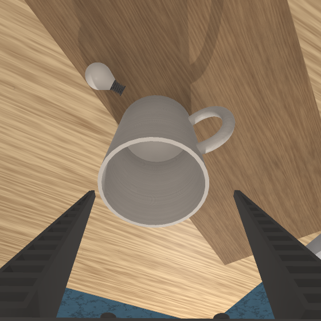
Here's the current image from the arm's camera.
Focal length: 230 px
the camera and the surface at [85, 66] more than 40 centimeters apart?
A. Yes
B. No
B.
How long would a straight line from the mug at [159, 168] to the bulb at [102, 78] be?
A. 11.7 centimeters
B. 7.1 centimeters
A.
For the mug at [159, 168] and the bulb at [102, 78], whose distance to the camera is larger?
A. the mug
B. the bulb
A.
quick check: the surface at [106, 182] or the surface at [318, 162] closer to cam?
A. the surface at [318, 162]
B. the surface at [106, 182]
B.
